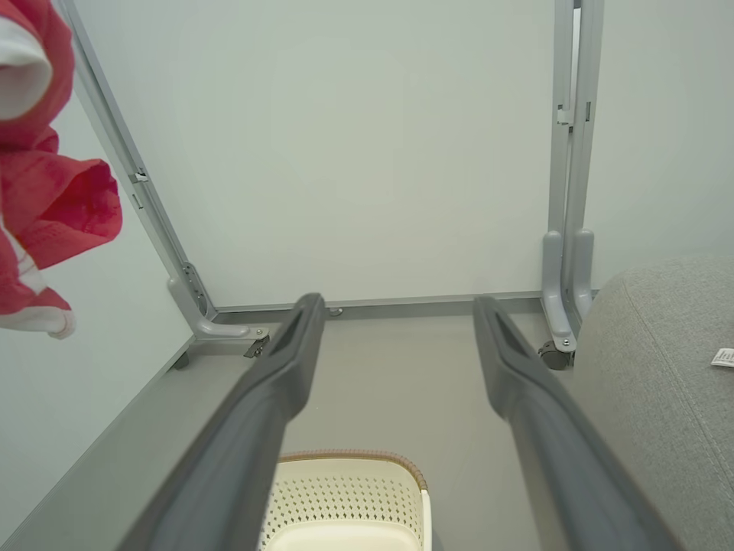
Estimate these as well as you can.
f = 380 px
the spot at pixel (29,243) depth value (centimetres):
16.1
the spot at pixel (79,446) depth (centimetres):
72.8
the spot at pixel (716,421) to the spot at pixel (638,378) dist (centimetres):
9.0
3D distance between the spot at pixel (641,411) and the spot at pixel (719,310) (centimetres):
13.4
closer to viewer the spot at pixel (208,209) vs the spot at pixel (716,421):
spot at pixel (716,421)
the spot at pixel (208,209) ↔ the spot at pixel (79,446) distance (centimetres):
57.8
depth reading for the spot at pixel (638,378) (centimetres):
37.0
